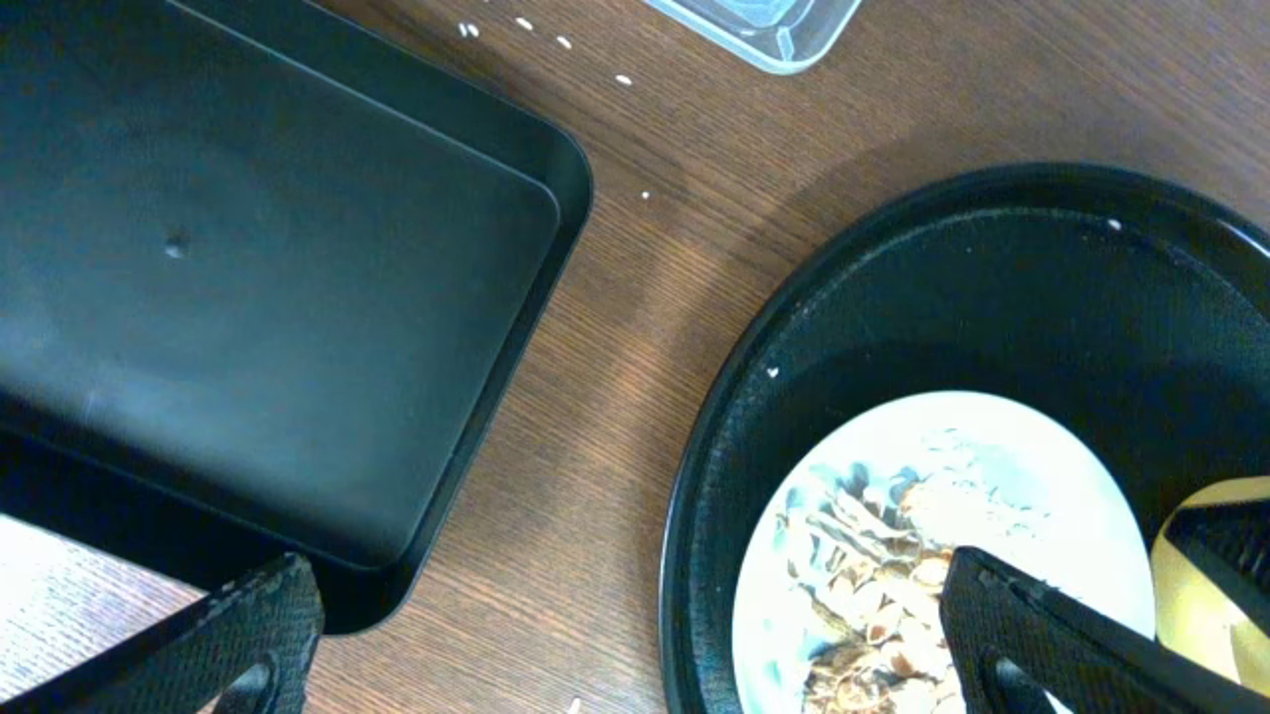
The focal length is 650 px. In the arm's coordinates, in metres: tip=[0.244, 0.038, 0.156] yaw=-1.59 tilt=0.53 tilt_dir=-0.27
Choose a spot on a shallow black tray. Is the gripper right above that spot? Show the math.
Shallow black tray: pixel (1052, 286)
Where the gripper would land: (572, 465)
Offset right in the image ≈ 0.218 m
Offset up in the image ≈ 0.081 m
Image right, in the arm's axes = (cos(yaw), sin(yaw)) = (cos(-1.59), sin(-1.59)) = (-0.019, -1.000)
Image up, in the arm's axes = (-sin(yaw), cos(yaw)) = (1.000, -0.019)
Move = offset right × image right + offset up × image up = 0.218 × (-0.019, -1.000) + 0.081 × (1.000, -0.019) = (0.077, -0.220) m
New position = tip + move = (0.244, 0.038) + (0.077, -0.220) = (0.321, -0.182) m
Distance to move = √(0.077² + (-0.220)²) = 0.233 m
Lined up (within 0.02 m)? 0.233 ≥ 0.02, so no
